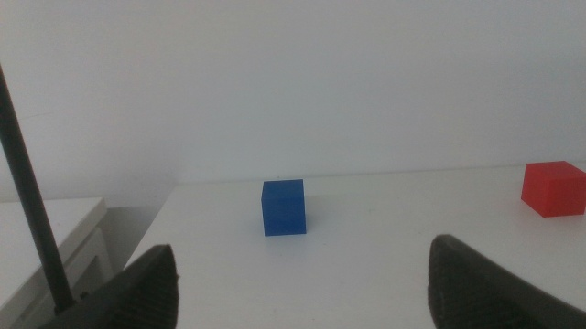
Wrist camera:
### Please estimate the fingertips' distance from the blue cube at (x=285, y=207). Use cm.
~37.5 centimeters.

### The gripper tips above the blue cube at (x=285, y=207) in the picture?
No.

